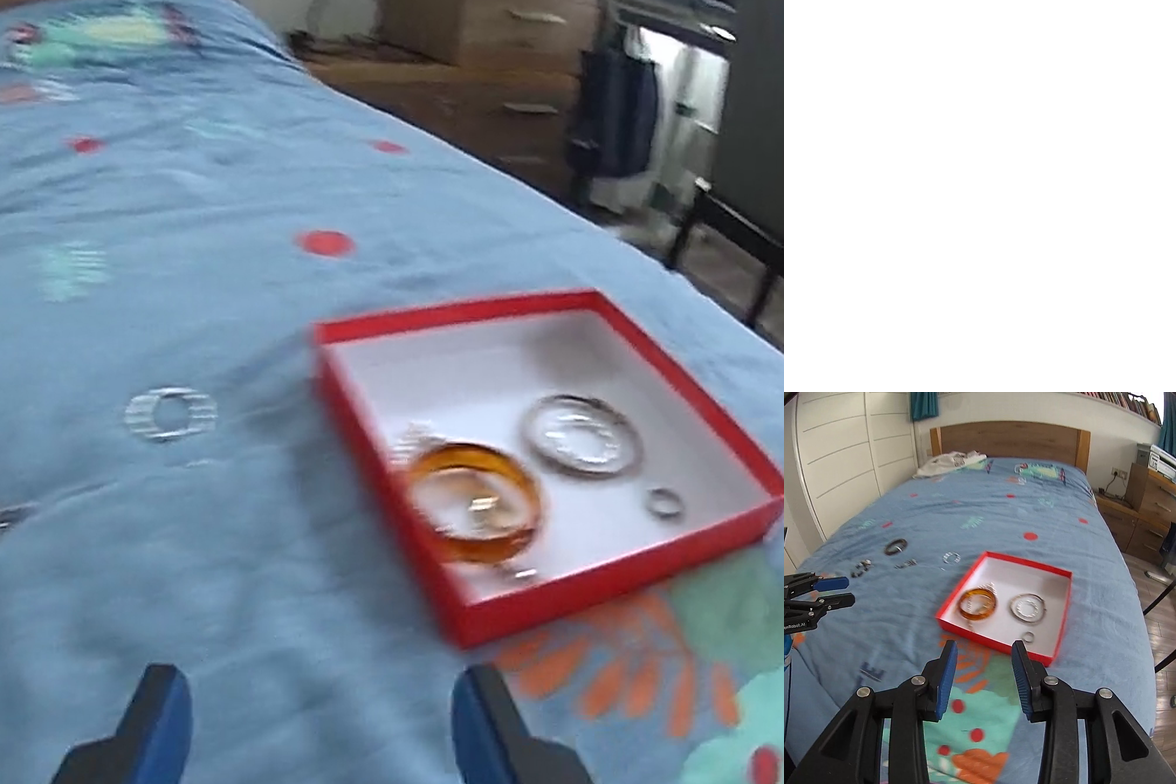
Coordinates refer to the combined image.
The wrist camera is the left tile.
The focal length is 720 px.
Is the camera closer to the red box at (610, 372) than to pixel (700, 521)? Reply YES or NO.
NO
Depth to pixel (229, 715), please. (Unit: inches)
9.7 inches
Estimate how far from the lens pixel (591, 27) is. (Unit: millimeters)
1788 millimeters
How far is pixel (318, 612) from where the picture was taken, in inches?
11.3 inches
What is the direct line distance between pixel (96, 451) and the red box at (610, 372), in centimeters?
32.3 centimeters
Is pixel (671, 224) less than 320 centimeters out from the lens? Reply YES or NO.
YES
